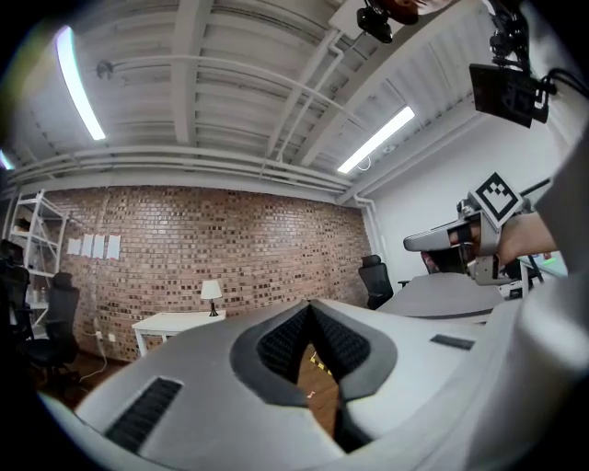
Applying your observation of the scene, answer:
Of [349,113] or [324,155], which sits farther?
[324,155]

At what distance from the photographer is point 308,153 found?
5.578ft

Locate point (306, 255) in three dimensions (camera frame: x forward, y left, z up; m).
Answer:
(2.073, -0.088, -0.337)

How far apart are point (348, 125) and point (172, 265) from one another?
9.219 feet

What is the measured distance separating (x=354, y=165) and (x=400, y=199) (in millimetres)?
1368

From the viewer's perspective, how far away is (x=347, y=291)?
2.250 meters

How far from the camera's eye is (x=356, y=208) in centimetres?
308.3

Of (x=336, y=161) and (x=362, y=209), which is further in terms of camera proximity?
(x=362, y=209)

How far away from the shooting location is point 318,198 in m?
2.561

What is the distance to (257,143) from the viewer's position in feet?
5.652

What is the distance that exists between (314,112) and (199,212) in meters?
1.891

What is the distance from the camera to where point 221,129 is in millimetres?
1353

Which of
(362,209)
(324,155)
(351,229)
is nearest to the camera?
(324,155)

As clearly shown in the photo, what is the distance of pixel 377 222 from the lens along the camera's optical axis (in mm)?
2481

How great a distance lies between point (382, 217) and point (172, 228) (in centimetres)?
348.6

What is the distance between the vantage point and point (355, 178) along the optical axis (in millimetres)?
2804

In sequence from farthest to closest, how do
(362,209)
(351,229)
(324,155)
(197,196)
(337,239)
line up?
(362,209)
(351,229)
(337,239)
(324,155)
(197,196)

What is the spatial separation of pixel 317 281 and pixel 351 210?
179.4 cm

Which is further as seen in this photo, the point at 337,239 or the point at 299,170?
the point at 337,239

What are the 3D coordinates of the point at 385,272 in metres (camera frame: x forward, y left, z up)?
(1.840, -1.270, -0.595)

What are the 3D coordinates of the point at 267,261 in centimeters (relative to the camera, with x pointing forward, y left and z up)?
(176.3, 43.0, -37.6)

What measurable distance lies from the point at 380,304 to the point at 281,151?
7.803 ft

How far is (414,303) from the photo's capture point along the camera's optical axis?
70.4 centimetres
